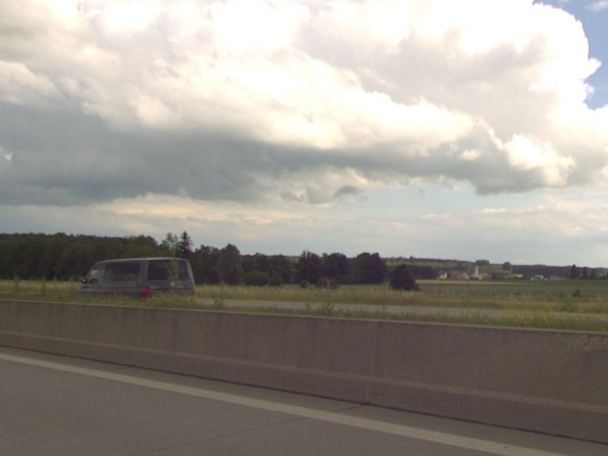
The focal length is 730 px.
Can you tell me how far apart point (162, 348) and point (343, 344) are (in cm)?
383

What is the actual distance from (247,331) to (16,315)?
7346 millimetres

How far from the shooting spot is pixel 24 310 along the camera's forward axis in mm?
14901

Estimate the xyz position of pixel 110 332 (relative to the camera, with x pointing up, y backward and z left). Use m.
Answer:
(-1.66, -12.22, 3.08)

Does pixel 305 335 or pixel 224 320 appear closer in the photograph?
pixel 305 335

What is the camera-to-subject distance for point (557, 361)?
20.6 ft

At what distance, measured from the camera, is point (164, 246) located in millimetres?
12515

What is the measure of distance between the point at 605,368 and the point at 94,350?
887 cm

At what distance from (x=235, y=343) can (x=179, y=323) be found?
1400mm

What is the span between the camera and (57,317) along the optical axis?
13.8 metres

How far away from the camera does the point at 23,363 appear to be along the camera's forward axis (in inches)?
480

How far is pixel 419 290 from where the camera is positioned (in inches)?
1456

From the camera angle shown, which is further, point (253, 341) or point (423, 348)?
point (253, 341)

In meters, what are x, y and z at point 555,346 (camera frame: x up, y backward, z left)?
(-1.04, -6.34, -2.28)

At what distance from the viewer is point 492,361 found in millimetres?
6785

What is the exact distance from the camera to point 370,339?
316 inches

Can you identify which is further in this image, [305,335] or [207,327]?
[207,327]

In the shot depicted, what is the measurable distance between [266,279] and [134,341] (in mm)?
7974

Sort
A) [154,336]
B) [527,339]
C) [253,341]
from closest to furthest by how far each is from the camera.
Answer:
1. [527,339]
2. [253,341]
3. [154,336]

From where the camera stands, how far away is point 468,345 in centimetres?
705

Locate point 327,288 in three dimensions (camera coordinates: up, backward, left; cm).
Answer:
(-91, -1119, -38)

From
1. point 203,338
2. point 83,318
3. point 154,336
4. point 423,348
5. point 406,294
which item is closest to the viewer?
point 423,348

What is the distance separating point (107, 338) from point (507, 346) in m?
7.62
